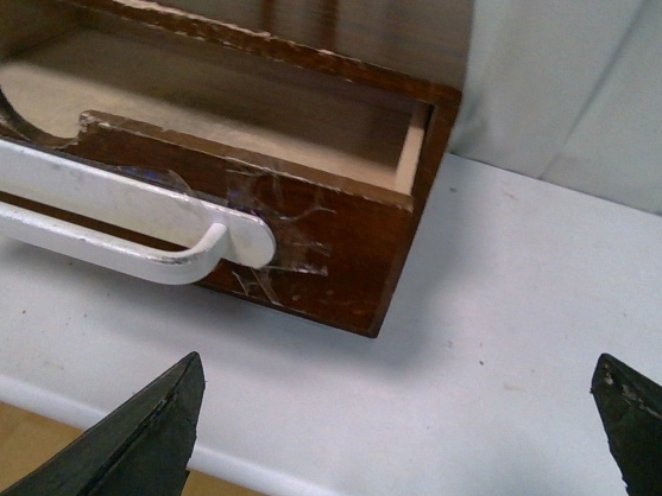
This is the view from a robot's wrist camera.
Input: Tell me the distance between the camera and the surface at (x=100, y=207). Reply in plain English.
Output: It's 0.216 m away.
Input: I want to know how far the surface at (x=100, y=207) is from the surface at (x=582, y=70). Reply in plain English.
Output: Around 0.505 m.
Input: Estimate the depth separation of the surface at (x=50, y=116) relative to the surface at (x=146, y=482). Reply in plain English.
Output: That's about 0.234 m.
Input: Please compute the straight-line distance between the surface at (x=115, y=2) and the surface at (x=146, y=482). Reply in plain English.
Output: Approximately 0.266 m.
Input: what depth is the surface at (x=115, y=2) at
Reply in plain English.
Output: Estimated at 0.262 m.
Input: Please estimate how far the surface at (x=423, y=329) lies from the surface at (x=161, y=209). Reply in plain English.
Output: The distance is about 0.259 m.
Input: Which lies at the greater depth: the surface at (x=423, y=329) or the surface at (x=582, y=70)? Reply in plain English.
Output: The surface at (x=582, y=70) is more distant.
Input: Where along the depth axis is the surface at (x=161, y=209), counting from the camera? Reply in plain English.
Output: Roughly 0.207 m from the viewpoint.
